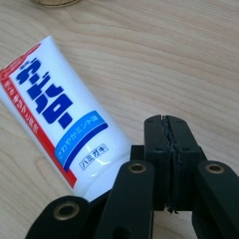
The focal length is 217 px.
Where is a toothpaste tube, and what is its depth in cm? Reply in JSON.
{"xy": [56, 117], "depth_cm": 12.2}
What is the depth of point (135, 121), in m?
0.149
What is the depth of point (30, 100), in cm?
13.2
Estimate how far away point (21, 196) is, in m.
0.131
